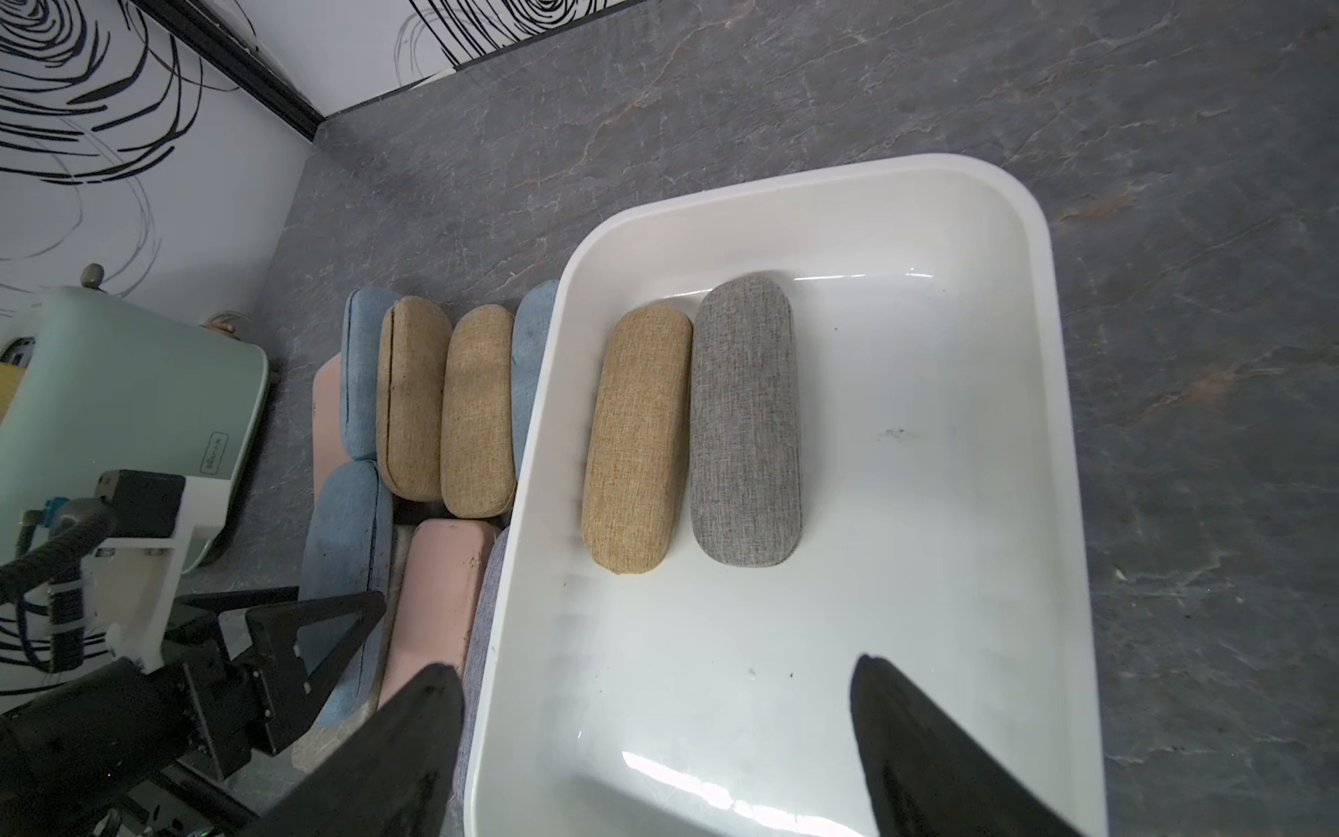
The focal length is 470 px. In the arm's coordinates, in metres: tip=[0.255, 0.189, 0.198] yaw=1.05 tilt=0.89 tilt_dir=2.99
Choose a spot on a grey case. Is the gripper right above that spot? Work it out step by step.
Grey case: pixel (747, 427)
Going straight down, the gripper lands at: (797, 631)
Offset right in the picture ≈ -0.012 m
Offset up in the picture ≈ 0.097 m
Picture right, in the arm's axes = (cos(yaw), sin(yaw)) = (cos(1.05), sin(1.05)) = (0.498, 0.867)
Picture up, in the arm's axes = (-sin(yaw), cos(yaw)) = (-0.867, 0.498)
Move = offset right * picture right + offset up * picture up = -0.012 * (0.498, 0.867) + 0.097 * (-0.867, 0.498) = (-0.090, 0.038) m
Goal = tip + move = (0.255, 0.189) + (-0.090, 0.038) = (0.165, 0.227) m
Length of the move = sqrt((-0.090)^2 + 0.038^2) = 0.098 m
Lined up (within 0.02 m)? 0.098 >= 0.02, so no
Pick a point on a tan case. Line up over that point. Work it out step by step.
Tan case: pixel (637, 434)
Going straight down, the gripper lands at: (797, 631)
Offset right in the picture ≈ -0.077 m
Offset up in the picture ≈ 0.101 m
Picture right, in the arm's axes = (cos(yaw), sin(yaw)) = (cos(1.05), sin(1.05)) = (0.498, 0.867)
Picture up, in the arm's axes = (-sin(yaw), cos(yaw)) = (-0.867, 0.498)
Move = offset right * picture right + offset up * picture up = -0.077 * (0.498, 0.867) + 0.101 * (-0.867, 0.498) = (-0.126, -0.016) m
Goal = tip + move = (0.255, 0.189) + (-0.126, -0.016) = (0.129, 0.173) m
Length of the move = sqrt((-0.126)^2 + (-0.016)^2) = 0.127 m
Lined up already (within 0.02 m)? 0.127 >= 0.02, so no
